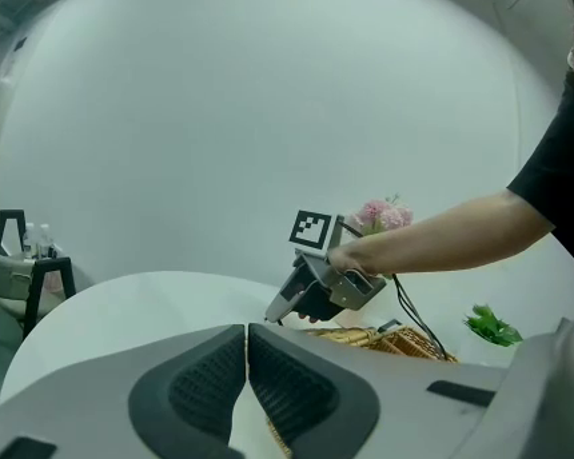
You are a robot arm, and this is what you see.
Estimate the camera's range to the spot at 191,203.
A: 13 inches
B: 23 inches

B

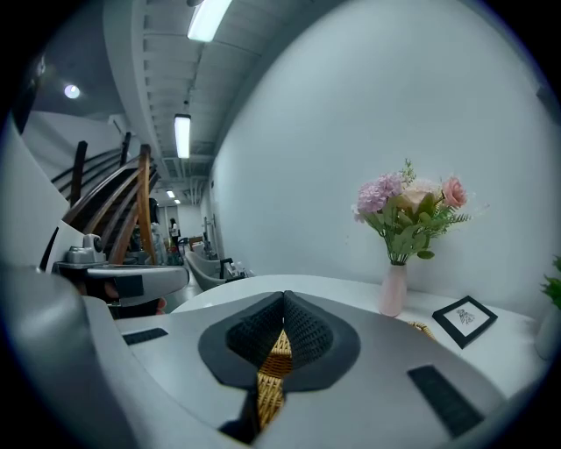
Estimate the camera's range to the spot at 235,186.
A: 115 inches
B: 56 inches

B

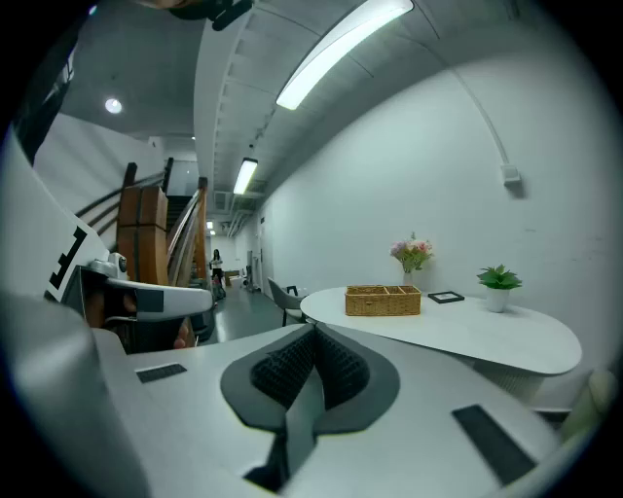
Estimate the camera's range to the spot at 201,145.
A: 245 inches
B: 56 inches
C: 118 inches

B

